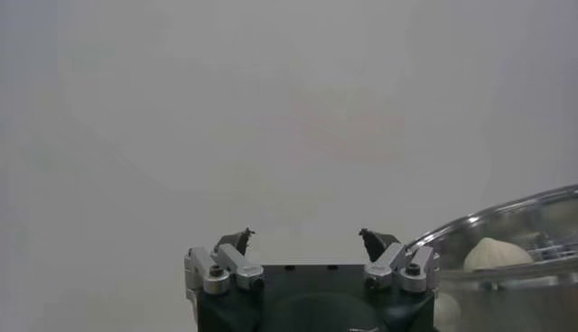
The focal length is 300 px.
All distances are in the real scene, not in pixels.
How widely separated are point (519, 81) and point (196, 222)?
0.820 meters

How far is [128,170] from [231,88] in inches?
10.26

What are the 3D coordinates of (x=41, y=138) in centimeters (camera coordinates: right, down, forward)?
(-46.8, -5.4, 55.4)

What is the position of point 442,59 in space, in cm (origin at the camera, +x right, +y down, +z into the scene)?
(35.4, -25.2, 68.8)

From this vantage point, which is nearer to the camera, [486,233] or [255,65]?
[486,233]

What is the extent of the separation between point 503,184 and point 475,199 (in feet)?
0.267

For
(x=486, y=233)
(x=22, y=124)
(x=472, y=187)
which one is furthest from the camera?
(x=472, y=187)

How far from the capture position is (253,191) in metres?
0.608

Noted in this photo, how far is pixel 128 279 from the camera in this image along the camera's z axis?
56.7cm

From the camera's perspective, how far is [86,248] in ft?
1.835

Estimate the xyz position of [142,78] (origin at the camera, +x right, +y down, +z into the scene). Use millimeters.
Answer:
(-295, -177, 588)

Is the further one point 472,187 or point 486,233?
point 472,187

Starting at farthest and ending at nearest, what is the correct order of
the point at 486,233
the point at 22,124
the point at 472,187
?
the point at 472,187
the point at 22,124
the point at 486,233

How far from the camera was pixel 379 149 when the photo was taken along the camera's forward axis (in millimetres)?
647

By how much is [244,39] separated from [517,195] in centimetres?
69.8

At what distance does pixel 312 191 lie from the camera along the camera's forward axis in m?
0.621

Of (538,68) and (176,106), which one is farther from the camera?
(538,68)

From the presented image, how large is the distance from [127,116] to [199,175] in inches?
7.07

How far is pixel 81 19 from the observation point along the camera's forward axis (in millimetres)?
572

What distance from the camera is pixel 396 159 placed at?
648 millimetres

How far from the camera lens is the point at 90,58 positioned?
1.880ft

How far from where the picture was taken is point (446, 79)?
685 mm

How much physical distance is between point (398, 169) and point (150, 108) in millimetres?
531
